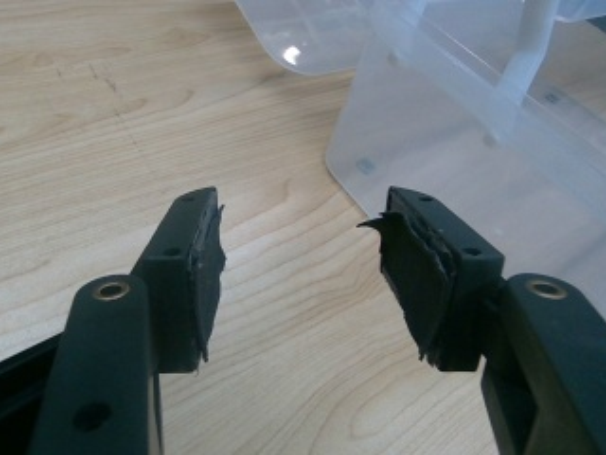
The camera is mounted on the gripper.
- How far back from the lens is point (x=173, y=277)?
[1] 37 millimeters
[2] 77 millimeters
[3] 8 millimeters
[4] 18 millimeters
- [2] 77 millimeters
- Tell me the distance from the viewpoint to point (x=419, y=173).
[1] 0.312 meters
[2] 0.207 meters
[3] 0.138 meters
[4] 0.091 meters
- [2] 0.207 meters
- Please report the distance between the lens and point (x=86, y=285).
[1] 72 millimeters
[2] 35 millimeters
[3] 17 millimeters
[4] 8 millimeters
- [1] 72 millimeters
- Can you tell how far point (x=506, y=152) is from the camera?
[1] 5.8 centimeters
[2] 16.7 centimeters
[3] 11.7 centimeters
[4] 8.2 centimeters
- [2] 16.7 centimeters
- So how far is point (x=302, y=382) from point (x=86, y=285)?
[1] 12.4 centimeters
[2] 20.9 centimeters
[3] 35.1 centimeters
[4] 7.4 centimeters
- [1] 12.4 centimeters
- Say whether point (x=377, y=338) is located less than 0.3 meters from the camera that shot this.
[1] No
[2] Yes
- [2] Yes
